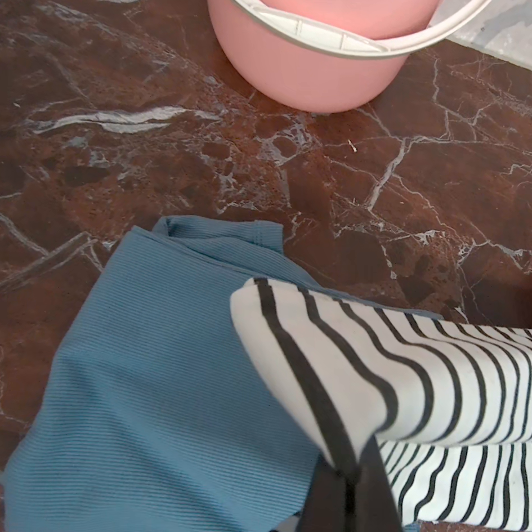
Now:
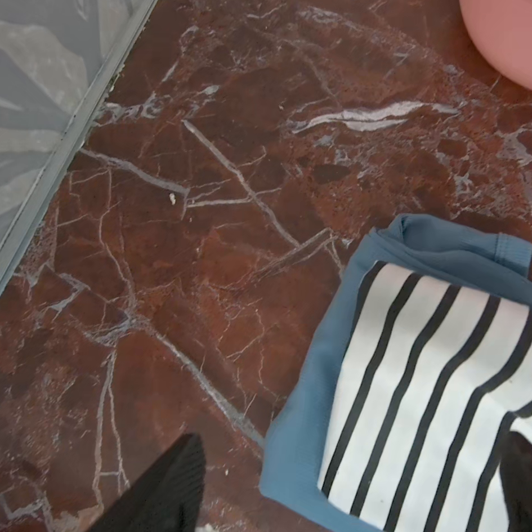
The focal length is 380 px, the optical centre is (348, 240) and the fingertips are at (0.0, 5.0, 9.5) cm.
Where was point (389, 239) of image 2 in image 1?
[153, 233]
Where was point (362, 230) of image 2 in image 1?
[125, 230]
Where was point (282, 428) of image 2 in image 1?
[25, 454]
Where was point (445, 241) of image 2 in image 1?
[210, 231]
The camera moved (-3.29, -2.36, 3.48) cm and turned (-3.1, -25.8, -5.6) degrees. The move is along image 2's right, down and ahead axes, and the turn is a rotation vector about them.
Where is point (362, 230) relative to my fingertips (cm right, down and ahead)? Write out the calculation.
Same point in image 1: (125, 230)
Lens distortion: small
With the camera's turn undone = (125, 230) rotated by (3.1, 25.8, 5.6) degrees = (319, 201)
Parallax in x = 319 − 362 = -43 px
Pixels from centre = 319 − 348 = -29 px
Depth = (focal length × move right − pixels from centre × move ahead) / parallax = (380 × (-3.29) − (-29) × 3.48) / (-43) = (-1250.2 − (-100.92)) / (-43) = -1149.28 / (-43) = 26.7 cm
Right of the camera = (x − centre x) × depth / focal length = (362 − 348) × 26.7 / 380 = 1.0 cm
Down from the camera = (y − centre y) × depth / focal length = (230 − 240) × 26.7 / 380 = -0.7 cm
Offset = (right, down, depth) − fingertips = (1.0, -0.7, 26.7) − (0.0, 5.0, 9.5) = (1.0, -5.7, 17.2) cm
Between the fingers? no
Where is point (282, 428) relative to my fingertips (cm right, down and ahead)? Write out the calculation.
Same point in image 1: (25, 454)
Lens distortion: small
With the camera's turn undone = (25, 454) rotated by (3.1, 25.8, 5.6) degrees = (240, 368)
Parallax in y = 368 − 428 = -60 px
Pixels from centre = 368 − 240 = 128 px
Depth = (focal length × move down − pixels from centre × move ahead) / parallax = (380 × (-2.36) − 128 × 3.48) / (-60) = (-896.8 − 445.44) / (-60) = -1342.24 / (-60) = 22.4 cm
Right of the camera ≈ -3.9 cm
Down from the camera ≈ 10.3 cm
Offset = (right, down, depth) − fingertips = (-3.9, 10.3, 22.4) − (0.0, 5.0, 9.5) = (-3.9, 5.3, 12.9) cm
Between the fingers? no
